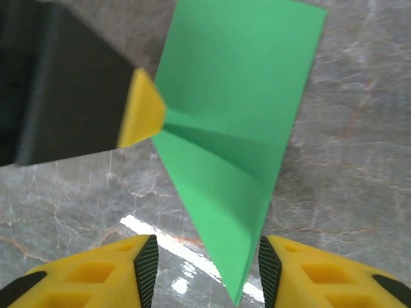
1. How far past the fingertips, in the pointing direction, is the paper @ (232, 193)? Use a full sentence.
The along-axis distance from the fingertips to the paper @ (232, 193) works out to 6.6 cm.
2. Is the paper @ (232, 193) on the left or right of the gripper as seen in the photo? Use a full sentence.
The lateral correction needed for the paper @ (232, 193) is to the right.
